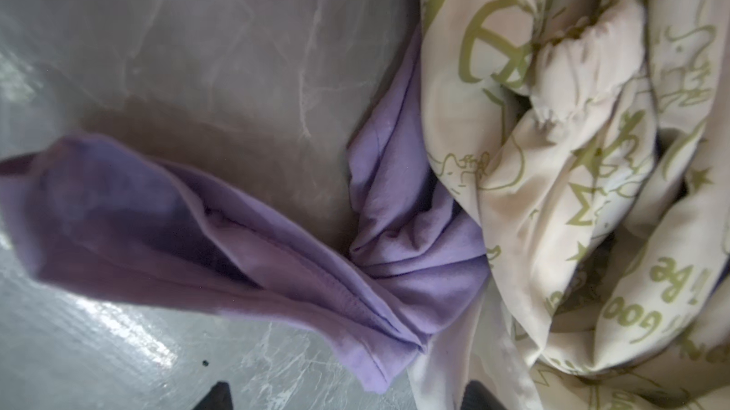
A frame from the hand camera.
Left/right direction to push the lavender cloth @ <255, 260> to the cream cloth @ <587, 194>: right.
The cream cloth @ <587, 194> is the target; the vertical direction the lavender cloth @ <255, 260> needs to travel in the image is up.
